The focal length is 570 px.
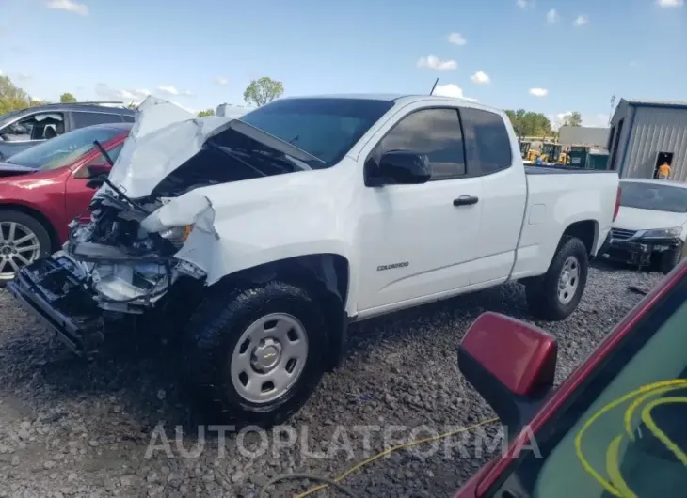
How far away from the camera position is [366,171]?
355 cm

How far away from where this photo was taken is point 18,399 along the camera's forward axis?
3348 millimetres

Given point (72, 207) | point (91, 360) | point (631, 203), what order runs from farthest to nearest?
1. point (631, 203)
2. point (72, 207)
3. point (91, 360)

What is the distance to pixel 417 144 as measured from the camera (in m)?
3.99

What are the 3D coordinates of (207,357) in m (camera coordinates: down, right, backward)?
(0.54, -0.68, -2.86)

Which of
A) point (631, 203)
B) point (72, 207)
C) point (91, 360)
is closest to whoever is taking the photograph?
point (91, 360)

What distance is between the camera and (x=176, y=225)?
293cm

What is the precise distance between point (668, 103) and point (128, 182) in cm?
2017

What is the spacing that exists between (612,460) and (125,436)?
105 inches

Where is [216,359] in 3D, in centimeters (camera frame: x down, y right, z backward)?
(55, -63, -288)

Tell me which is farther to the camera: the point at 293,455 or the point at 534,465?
the point at 293,455

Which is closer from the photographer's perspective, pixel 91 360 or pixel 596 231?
pixel 91 360

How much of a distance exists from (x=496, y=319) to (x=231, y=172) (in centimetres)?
260

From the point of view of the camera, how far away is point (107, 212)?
351 centimetres

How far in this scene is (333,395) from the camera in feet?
12.1

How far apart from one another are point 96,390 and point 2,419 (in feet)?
1.68

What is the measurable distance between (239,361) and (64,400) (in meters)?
1.19

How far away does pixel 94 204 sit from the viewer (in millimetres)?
3639

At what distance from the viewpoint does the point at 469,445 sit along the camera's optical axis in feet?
10.7

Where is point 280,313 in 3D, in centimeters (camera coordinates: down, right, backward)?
(35, -34, -309)

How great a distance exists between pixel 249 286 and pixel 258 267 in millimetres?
118

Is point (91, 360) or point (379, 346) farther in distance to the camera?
point (379, 346)

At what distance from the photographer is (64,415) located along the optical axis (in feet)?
10.6
